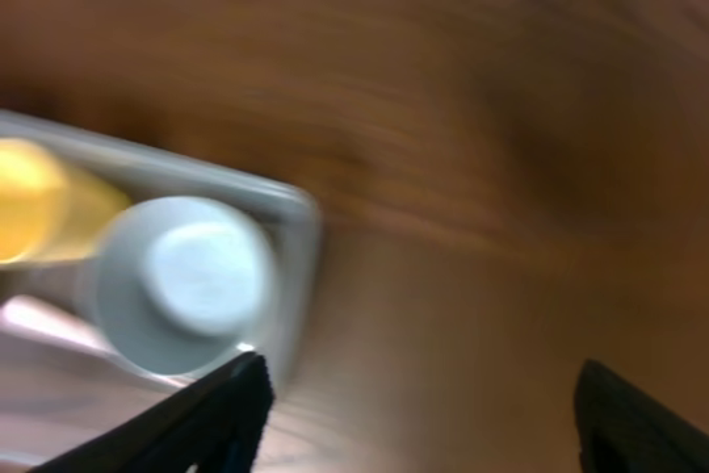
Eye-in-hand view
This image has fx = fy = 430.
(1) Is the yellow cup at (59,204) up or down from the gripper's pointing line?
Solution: down
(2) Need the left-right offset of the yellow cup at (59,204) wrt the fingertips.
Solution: 23.9 cm left
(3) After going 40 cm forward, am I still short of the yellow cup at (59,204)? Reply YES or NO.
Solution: NO
